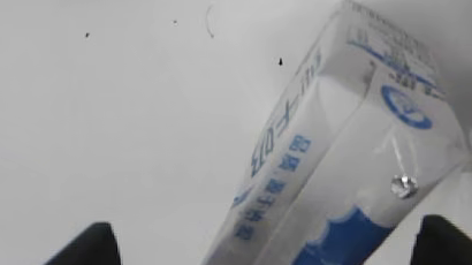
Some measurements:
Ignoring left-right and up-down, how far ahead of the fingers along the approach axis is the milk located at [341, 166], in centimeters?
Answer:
1.3 cm from the fingertips.
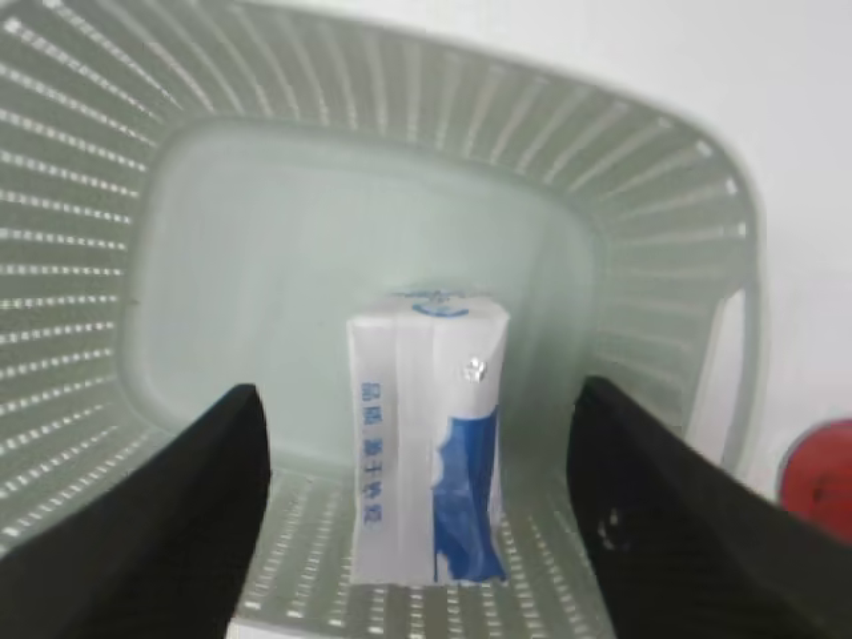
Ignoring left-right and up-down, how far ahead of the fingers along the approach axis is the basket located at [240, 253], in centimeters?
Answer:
13.5 cm from the fingertips.
